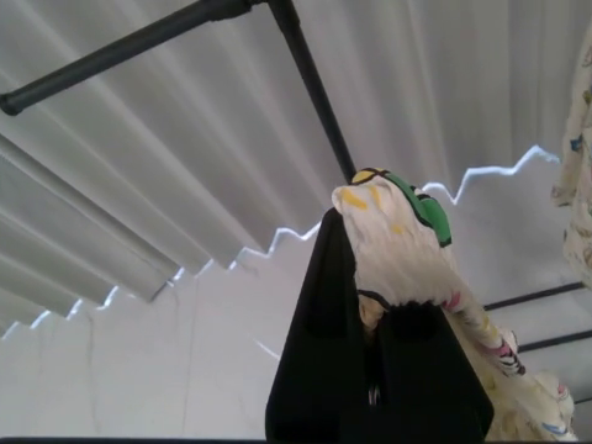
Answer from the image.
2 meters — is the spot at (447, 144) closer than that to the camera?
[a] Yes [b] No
a
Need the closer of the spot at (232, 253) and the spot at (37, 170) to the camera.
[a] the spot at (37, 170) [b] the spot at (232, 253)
a
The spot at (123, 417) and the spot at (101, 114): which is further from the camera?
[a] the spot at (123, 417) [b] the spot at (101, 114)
a
